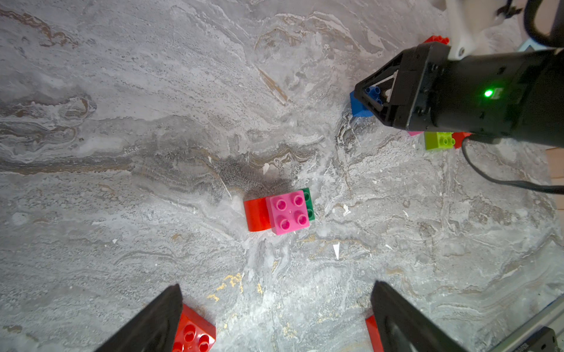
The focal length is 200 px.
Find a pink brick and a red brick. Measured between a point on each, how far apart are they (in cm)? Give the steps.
Pink brick: at (288, 211), depth ≈ 17.4 cm
Red brick: at (256, 214), depth ≈ 20.3 cm
Offset in the image plane ≈ 3.2 cm
Depth offset = 20.3 - 17.4 = 2.9 cm
Total distance = sqrt(offset in the image plane^2 + depth offset^2) = sqrt(3.2^2 + 2.9^2) = 4.3 cm
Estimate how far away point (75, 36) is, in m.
0.184
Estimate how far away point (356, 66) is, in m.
0.280
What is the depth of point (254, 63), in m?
0.235
